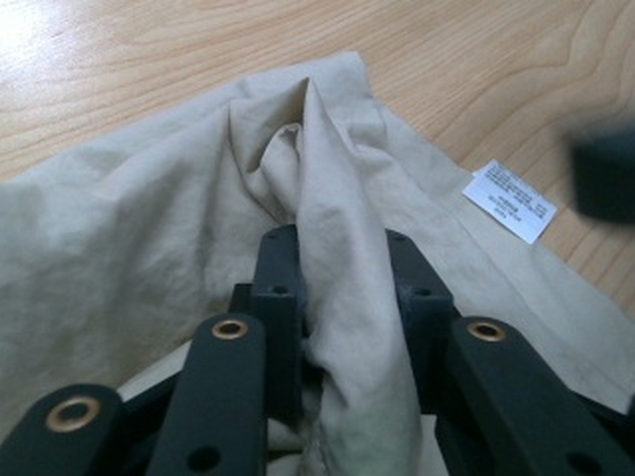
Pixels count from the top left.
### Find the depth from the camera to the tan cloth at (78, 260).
Roughly 8 centimeters from the viewpoint.

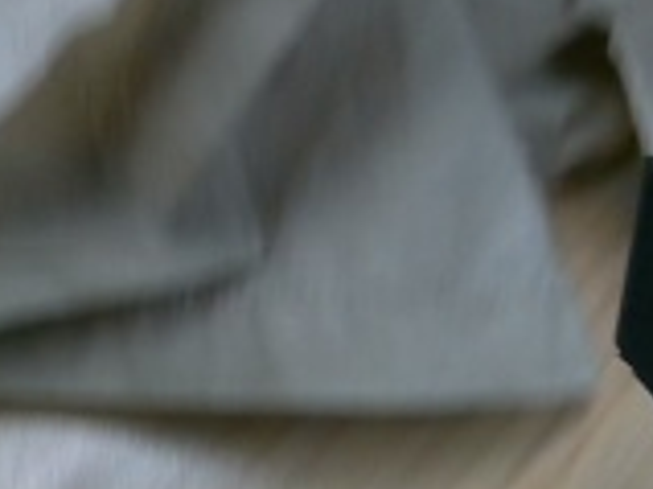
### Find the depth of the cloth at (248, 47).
Roughly 13 centimeters from the viewpoint.

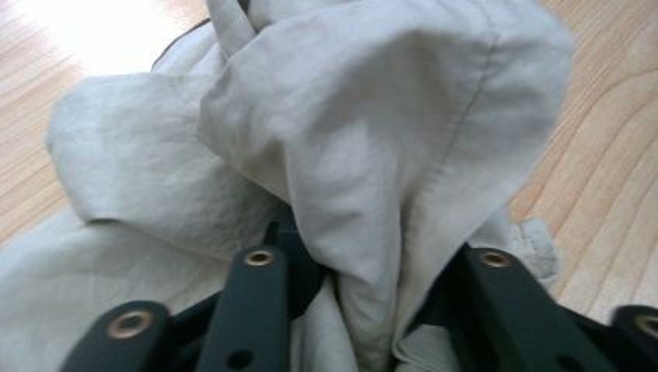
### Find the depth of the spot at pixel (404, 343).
Roughly 8 centimeters from the viewpoint.

